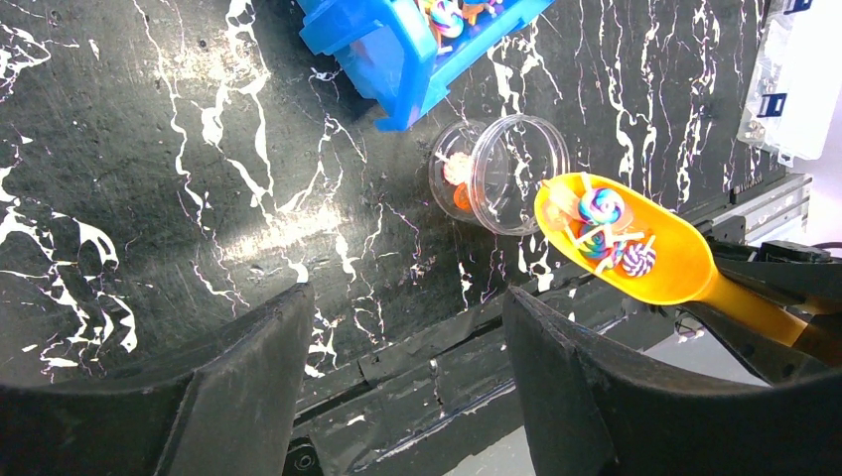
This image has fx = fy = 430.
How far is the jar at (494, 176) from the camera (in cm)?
28.2
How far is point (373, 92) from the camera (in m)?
0.264
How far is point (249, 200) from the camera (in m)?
0.266
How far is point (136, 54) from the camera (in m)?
0.223
